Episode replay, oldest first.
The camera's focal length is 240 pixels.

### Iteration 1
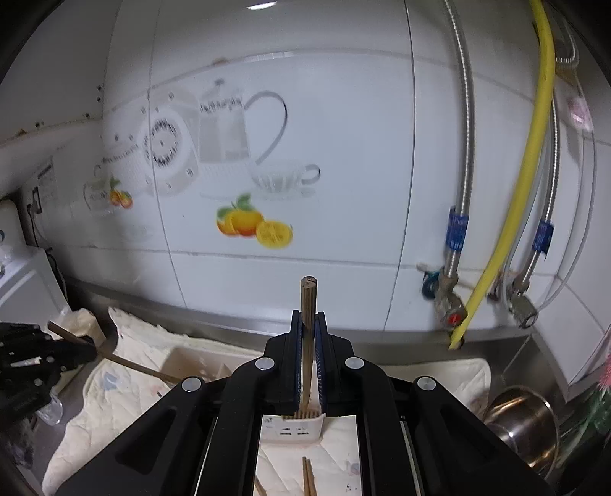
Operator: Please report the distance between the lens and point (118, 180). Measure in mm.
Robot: 274
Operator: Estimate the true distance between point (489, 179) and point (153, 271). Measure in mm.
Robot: 517
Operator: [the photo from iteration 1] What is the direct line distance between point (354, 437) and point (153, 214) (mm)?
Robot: 447

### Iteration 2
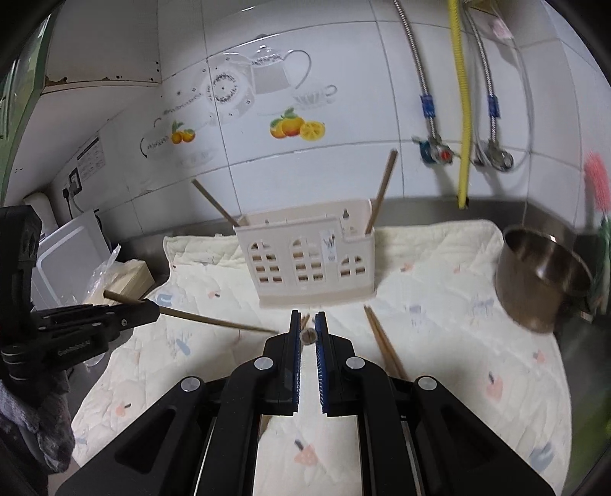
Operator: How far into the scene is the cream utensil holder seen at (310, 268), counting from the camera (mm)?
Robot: 331
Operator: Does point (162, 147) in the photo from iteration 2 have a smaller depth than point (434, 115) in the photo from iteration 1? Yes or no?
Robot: No.
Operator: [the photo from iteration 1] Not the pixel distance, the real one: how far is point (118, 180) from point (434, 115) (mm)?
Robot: 446
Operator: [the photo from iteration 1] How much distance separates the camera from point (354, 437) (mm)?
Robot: 268
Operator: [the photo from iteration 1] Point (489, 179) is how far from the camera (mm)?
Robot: 200
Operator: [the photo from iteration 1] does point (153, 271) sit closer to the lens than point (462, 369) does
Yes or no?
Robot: No.
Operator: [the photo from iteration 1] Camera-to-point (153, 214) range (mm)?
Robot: 295
